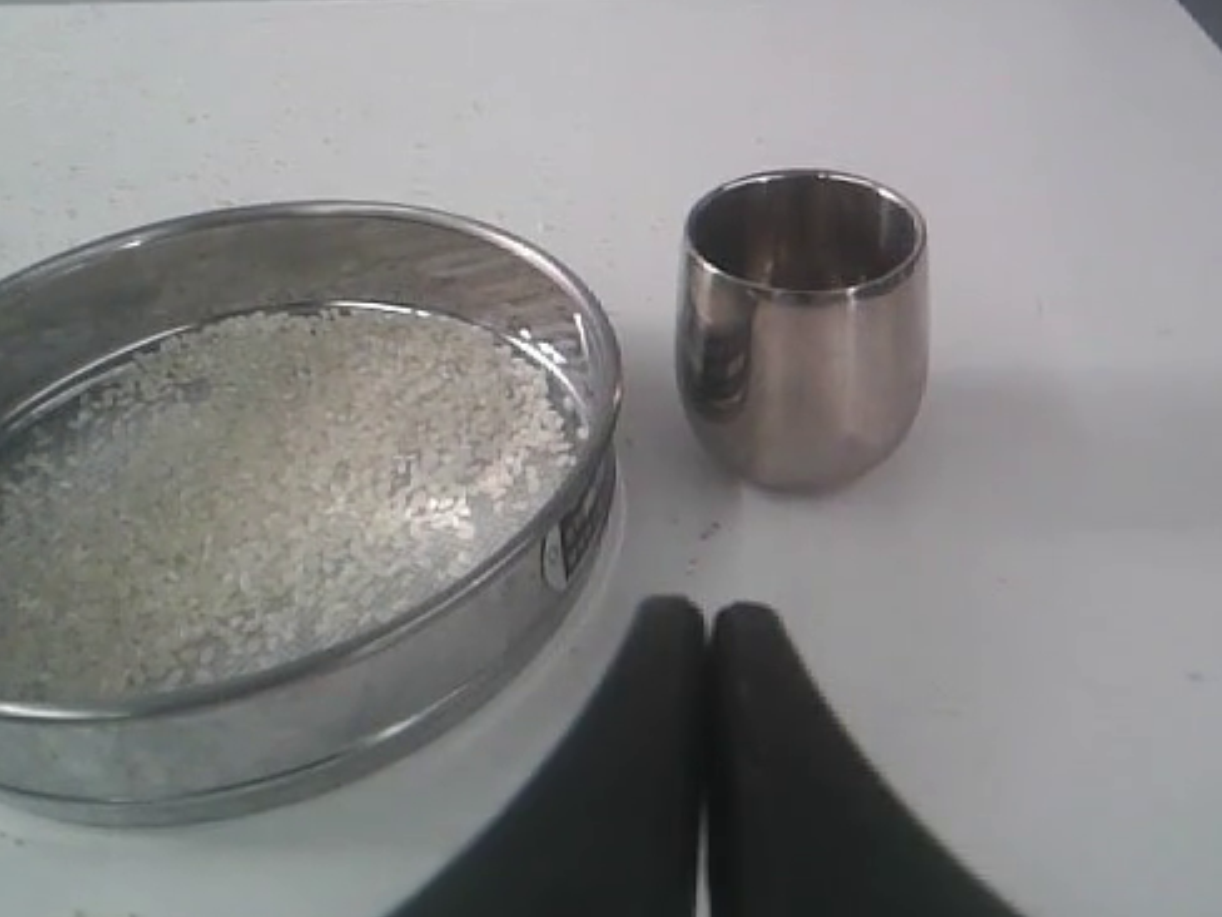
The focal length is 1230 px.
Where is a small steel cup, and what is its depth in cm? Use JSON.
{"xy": [802, 301], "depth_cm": 31.9}
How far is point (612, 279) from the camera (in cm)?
46.7
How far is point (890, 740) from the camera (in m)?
0.29
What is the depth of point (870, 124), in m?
0.56
